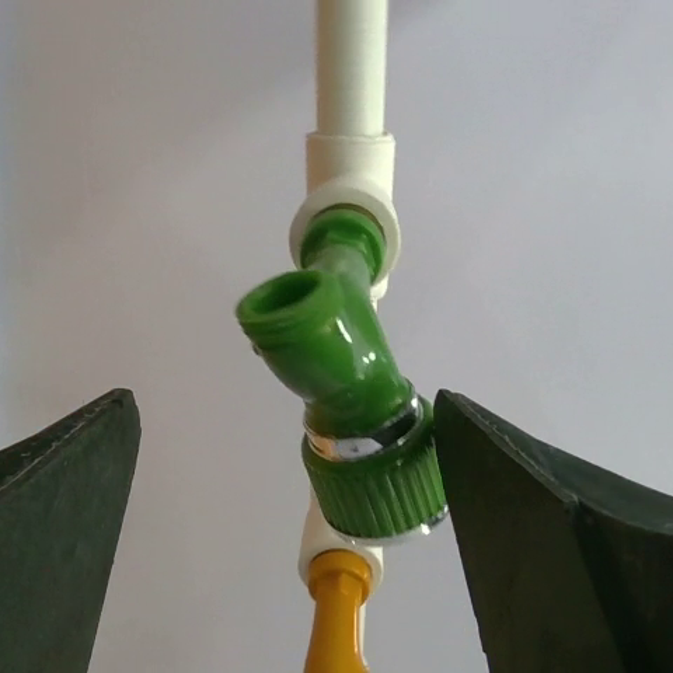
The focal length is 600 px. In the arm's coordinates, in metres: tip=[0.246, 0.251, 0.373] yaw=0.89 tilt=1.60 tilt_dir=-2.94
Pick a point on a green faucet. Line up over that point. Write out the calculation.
Green faucet: pixel (341, 366)
Going straight down, the gripper lands at: (267, 405)
Error right in the picture ≈ -0.010 m (measured parallel to the ground, though from here the point appears right of the landing spot)
Error up in the picture ≈ -0.025 m (measured parallel to the ground, though from here the point appears above the landing spot)
Picture right, in the arm's axes = (cos(yaw), sin(yaw)) = (cos(0.89), sin(0.89)) = (0.629, 0.777)
Picture up, in the arm's axes = (-sin(yaw), cos(yaw)) = (-0.777, 0.629)
Move = error right × picture right + error up × picture up = -0.010 × (0.629, 0.777) + (-0.025) × (-0.777, 0.629) = (0.013, -0.023) m
Target = tip + move = (0.246, 0.251) + (0.013, -0.023) = (0.259, 0.228) m
Length of the move = √(0.013² + (-0.023)²) = 0.026 m
Lined up to begin with (within 0.02 m)? 0.026 ≥ 0.02, so no
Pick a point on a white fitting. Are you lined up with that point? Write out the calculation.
White fitting: pixel (348, 164)
Going straight down, the gripper lands at: (267, 405)
Error right in the picture ≈ -0.079 m (measured parallel to the ground, though from here the point appears right of the landing spot)
Error up in the picture ≈ 0.072 m
Picture right, in the arm's axes = (cos(yaw), sin(yaw)) = (cos(0.89), sin(0.89)) = (0.629, 0.777)
Picture up, in the arm's axes = (-sin(yaw), cos(yaw)) = (-0.777, 0.629)
Move = error right × picture right + error up × picture up = -0.079 × (0.629, 0.777) + 0.072 × (-0.777, 0.629) = (-0.106, -0.016) m
Target = tip + move = (0.246, 0.251) + (-0.106, -0.016) = (0.140, 0.235) m
Length of the move = √((-0.106)² + (-0.016)²) = 0.107 m
Lined up (within 0.02 m)? 0.107 ≥ 0.02, so no
